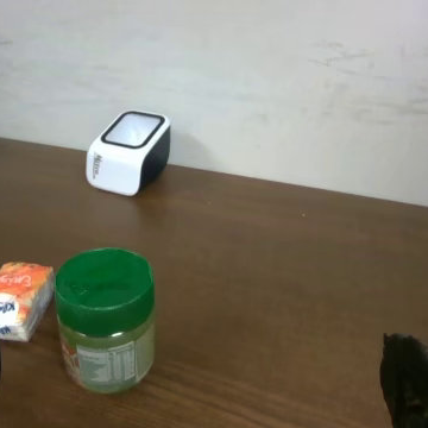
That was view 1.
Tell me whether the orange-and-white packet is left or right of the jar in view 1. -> left
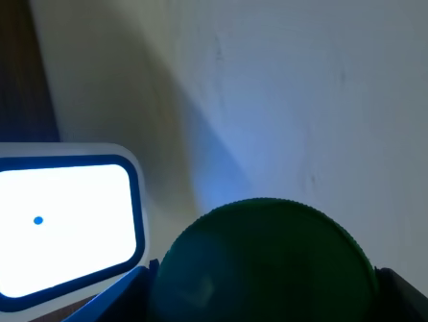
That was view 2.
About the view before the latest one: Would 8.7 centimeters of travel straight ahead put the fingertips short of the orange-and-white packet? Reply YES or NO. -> YES
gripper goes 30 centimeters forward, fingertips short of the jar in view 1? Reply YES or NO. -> NO
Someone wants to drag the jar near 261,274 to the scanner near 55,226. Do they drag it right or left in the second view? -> left
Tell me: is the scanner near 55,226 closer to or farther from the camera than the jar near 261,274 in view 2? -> farther
